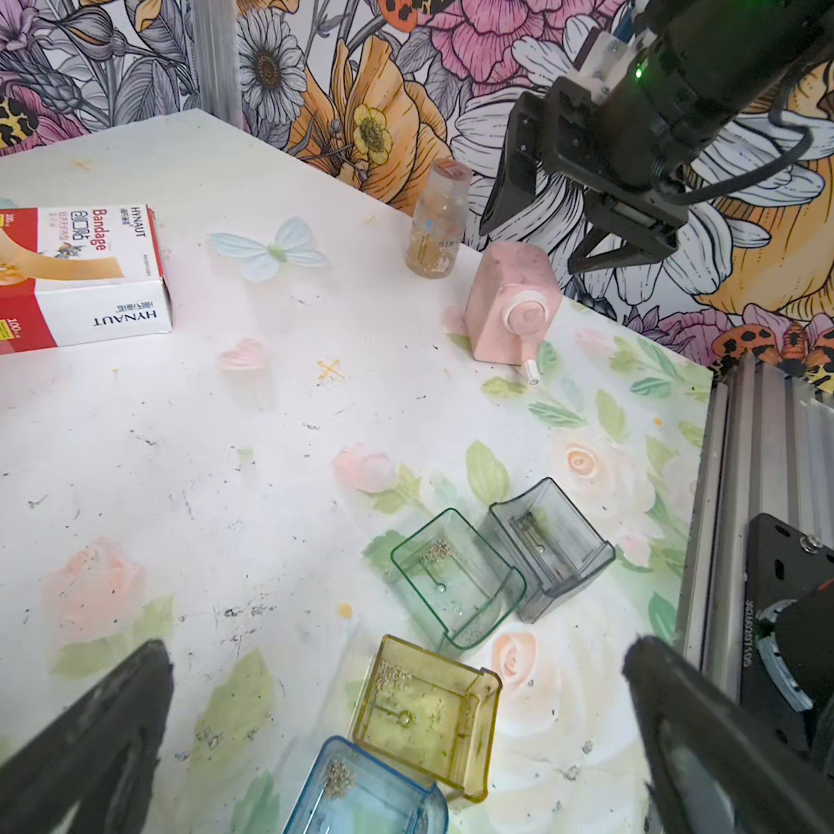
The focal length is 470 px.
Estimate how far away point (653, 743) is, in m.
0.09
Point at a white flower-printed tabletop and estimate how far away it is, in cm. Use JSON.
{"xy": [187, 470], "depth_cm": 29.4}
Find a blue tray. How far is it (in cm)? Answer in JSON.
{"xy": [368, 794], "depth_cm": 20.9}
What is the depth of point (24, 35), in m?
0.46
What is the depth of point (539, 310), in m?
0.36
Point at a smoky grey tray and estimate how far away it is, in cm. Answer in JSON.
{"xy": [548, 550], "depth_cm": 30.3}
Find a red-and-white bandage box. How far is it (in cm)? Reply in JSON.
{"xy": [50, 282], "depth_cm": 31.2}
